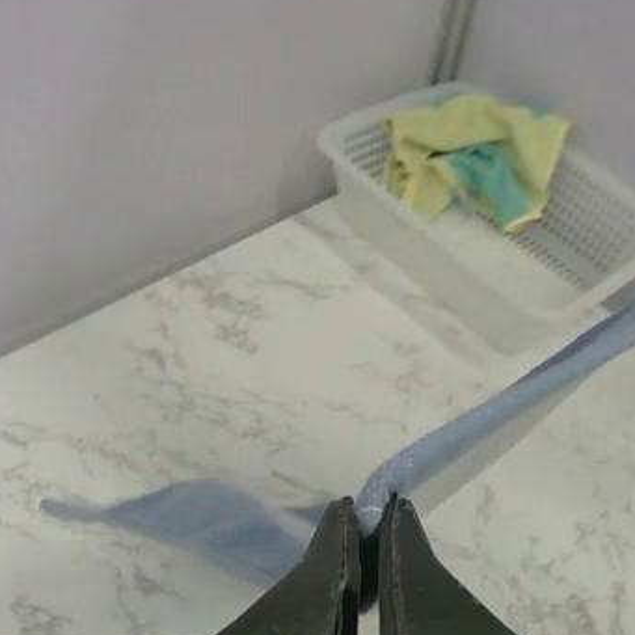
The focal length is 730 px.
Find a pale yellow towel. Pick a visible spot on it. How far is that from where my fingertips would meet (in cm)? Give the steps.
Where the fingertips would meet: at (371, 515), depth ≈ 14.9 cm
Pale yellow towel: at (451, 144), depth ≈ 88.0 cm
Forward = object depth - fingertip depth = 88.0 - 14.9 = 73.1 cm
Right of the fingertips ≈ 8.8 cm
Down from the fingertips ≈ -35.6 cm
Distance = √(forward² + right² + down²) = √(73.1² + 8.8² + (-35.6)²) = 81.8 cm
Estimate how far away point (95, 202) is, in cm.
66.4
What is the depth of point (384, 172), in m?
0.882
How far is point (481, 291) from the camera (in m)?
0.748
